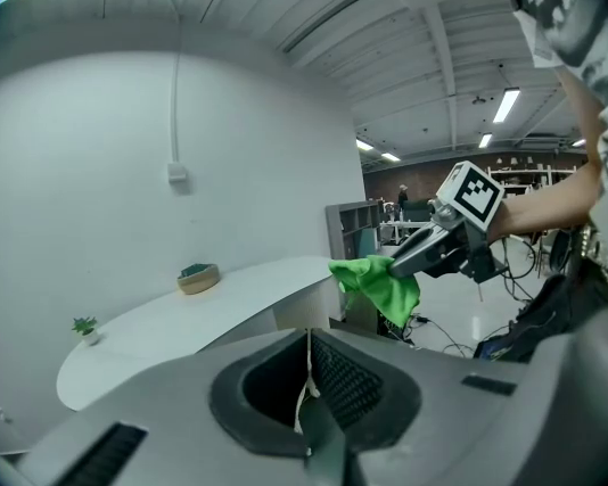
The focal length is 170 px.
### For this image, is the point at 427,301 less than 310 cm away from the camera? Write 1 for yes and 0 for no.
1

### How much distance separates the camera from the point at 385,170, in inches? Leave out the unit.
212.9

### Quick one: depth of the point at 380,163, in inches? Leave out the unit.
208.9

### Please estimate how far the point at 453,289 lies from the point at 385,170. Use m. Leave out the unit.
4.820

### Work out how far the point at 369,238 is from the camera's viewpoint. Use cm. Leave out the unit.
169.5

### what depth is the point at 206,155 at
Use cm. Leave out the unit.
82.7

